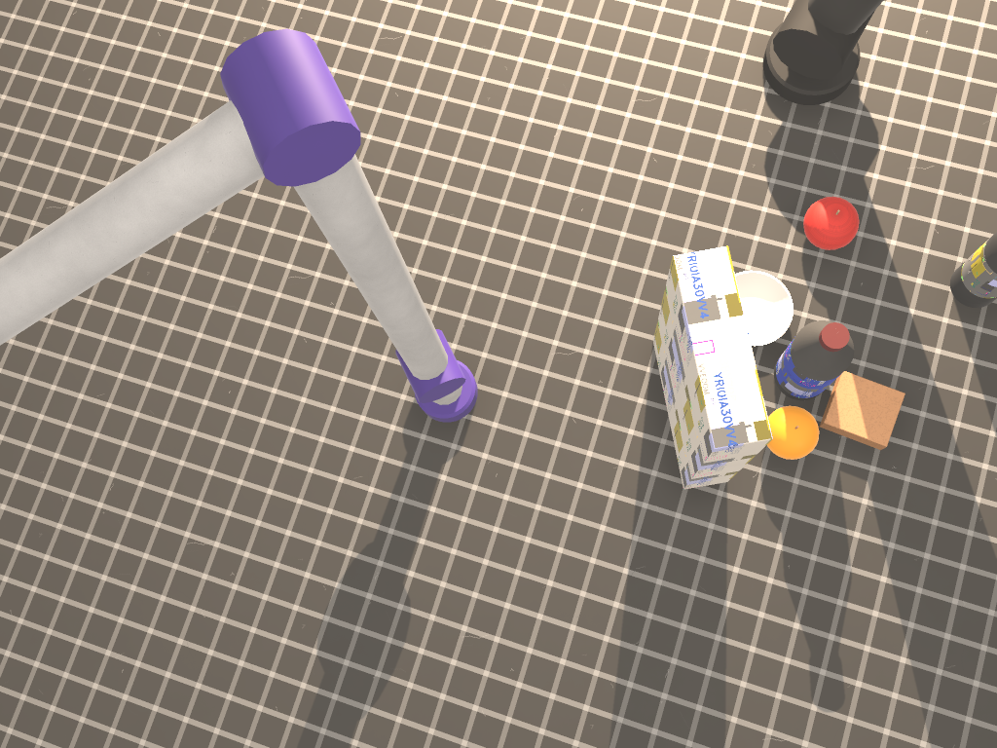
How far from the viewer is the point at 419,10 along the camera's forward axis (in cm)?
144.0

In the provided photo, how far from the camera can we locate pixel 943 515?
3.980 feet

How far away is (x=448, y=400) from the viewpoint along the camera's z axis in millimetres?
1247

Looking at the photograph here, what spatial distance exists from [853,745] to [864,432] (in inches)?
14.46

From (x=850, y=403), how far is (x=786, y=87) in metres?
0.434

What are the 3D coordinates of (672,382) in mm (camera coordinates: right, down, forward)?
(204, 10, 1169)

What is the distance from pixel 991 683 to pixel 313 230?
102.5 centimetres

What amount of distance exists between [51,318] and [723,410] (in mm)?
947

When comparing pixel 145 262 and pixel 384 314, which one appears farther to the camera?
pixel 145 262

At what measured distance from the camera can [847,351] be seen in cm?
112.1

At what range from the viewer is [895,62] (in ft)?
4.447

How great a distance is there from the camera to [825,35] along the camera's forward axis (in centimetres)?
121.3

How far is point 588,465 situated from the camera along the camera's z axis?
1266mm

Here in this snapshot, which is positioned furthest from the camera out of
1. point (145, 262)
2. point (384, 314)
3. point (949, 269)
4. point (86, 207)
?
point (145, 262)

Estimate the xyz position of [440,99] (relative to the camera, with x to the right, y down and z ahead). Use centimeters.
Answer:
(-8.2, -38.7, 140.4)

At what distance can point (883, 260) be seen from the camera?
50.91 inches

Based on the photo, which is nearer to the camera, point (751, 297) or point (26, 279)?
point (26, 279)

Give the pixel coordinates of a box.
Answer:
[862,410]
